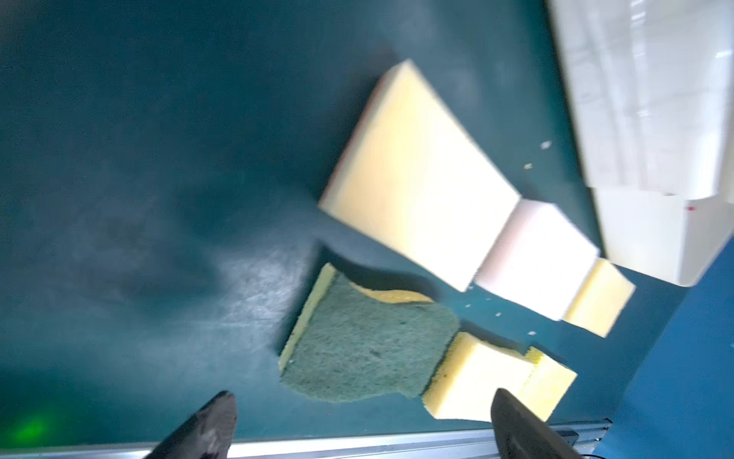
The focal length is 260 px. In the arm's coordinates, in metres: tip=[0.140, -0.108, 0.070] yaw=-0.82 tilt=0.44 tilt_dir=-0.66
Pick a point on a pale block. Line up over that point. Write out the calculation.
Pale block: at (416, 188)
Where the gripper would land: (321, 310)
Error right in the image ≈ 0.052 m
Error up in the image ≈ 0.057 m
Image right, in the arm's axes = (cos(yaw), sin(yaw)) = (cos(-0.82), sin(-0.82)) = (0.682, -0.731)
Image up, in the arm's axes = (-sin(yaw), cos(yaw)) = (0.731, 0.682)
Move = error right * image right + error up * image up = 0.052 * (0.682, -0.731) + 0.057 * (0.731, 0.682) = (0.077, 0.001) m
Goal = tip + move = (0.140, -0.108) + (0.077, 0.001) = (0.217, -0.107) m
Distance to move = sqrt(0.077^2 + 0.001^2) = 0.077 m
Lined up already (within 0.02 m)? 0.077 >= 0.02, so no
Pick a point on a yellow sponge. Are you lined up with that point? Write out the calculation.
Yellow sponge: at (605, 292)
Where the gripper would land: (321, 310)
Error right in the image ≈ 0.309 m
Error up in the image ≈ -0.069 m (measured parallel to the ground, though from here the point appears above the landing spot)
Image right, in the arm's axes = (cos(yaw), sin(yaw)) = (cos(-0.82), sin(-0.82)) = (0.682, -0.731)
Image up, in the arm's axes = (-sin(yaw), cos(yaw)) = (0.731, 0.682)
Move = error right * image right + error up * image up = 0.309 * (0.682, -0.731) + (-0.069) * (0.731, 0.682) = (0.160, -0.273) m
Goal = tip + move = (0.140, -0.108) + (0.160, -0.273) = (0.300, -0.381) m
Distance to move = sqrt(0.160^2 + (-0.273)^2) = 0.316 m
Lined up (within 0.02 m)? 0.316 >= 0.02, so no
